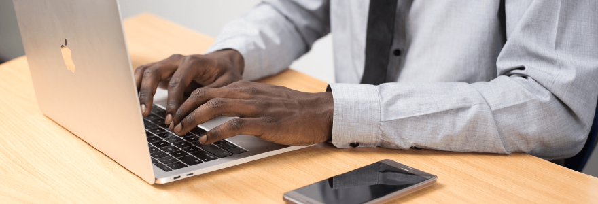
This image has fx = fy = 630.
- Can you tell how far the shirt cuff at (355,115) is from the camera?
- 0.769 meters.
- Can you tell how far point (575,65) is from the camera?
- 0.775 meters.
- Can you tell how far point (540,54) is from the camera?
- 0.800 meters.
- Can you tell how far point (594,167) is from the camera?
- 0.854 meters.
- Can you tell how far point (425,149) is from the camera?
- 0.779 meters.
